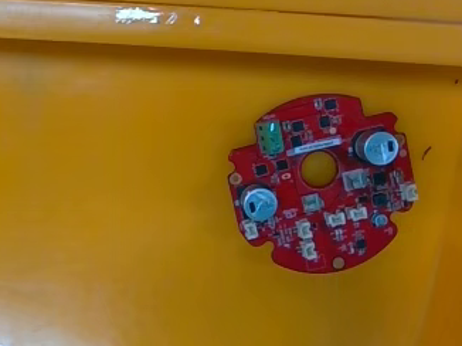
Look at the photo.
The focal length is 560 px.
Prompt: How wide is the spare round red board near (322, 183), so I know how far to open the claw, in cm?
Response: 9.1

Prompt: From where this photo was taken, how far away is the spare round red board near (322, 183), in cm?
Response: 28.4

